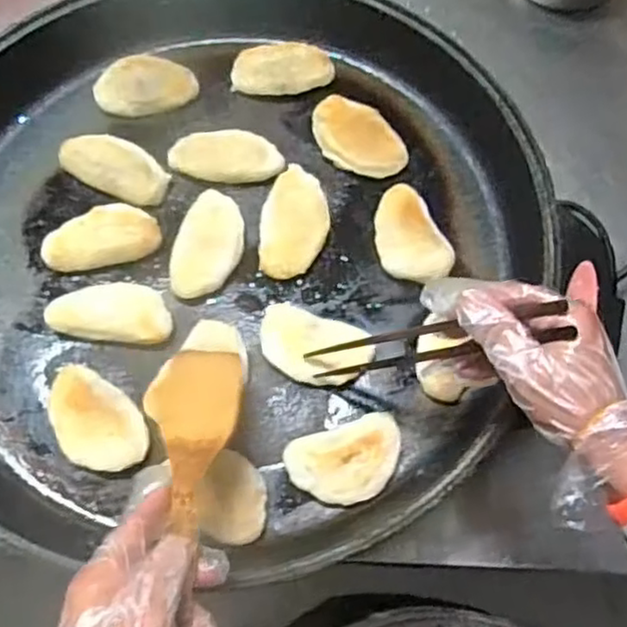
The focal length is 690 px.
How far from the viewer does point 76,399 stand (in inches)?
21.48

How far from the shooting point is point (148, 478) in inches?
17.80

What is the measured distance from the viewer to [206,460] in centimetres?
46.1

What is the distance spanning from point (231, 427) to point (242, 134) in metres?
0.282

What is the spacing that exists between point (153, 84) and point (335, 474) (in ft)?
1.312

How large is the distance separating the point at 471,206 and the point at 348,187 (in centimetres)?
11.4

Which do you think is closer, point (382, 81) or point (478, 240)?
point (478, 240)

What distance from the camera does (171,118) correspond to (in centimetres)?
67.7

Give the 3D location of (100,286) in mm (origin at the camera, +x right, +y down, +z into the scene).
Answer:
(-174, -22, 583)

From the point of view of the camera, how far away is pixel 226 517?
20.28 inches

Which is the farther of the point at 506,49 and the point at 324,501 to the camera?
the point at 506,49

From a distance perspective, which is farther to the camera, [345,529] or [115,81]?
[115,81]

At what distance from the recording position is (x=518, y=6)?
794 mm

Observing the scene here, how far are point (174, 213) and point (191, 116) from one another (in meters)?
0.111

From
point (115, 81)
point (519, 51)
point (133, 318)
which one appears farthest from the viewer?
point (519, 51)

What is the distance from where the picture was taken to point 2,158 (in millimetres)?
654

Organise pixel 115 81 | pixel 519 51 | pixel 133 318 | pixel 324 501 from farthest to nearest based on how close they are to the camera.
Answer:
1. pixel 519 51
2. pixel 115 81
3. pixel 133 318
4. pixel 324 501

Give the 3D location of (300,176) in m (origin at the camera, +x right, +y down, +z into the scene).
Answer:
(-0.010, -0.123, 0.617)

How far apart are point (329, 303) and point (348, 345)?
5.8 centimetres

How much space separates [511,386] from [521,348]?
0.076 feet

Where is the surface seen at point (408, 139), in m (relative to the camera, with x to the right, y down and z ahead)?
(0.094, -0.170, 0.664)

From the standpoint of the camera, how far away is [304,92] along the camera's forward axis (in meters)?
0.679

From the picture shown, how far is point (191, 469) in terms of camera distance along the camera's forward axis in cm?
45.5
